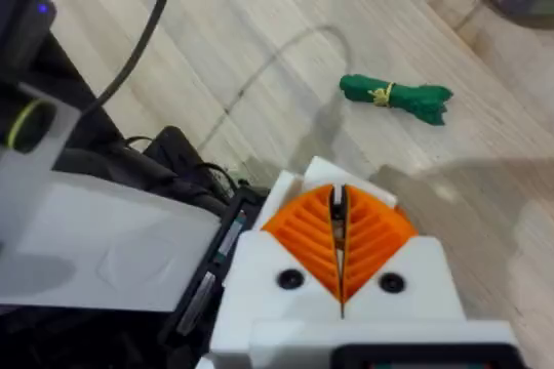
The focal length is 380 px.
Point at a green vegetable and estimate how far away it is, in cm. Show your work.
Position in the image: (395, 94)
Opposite edges: (341, 79), (447, 108)
Apparent span = √((447 − 341)² + (108 − 79)²) = 110 px
Physical span ≈ 10.1 cm
Distance from the camera = focal length × physical span ÷ apparent span = 380 × 10.1 ÷ 110 = 34.9 cm
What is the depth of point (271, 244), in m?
0.133
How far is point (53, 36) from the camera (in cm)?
51.0
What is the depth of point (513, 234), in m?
0.336
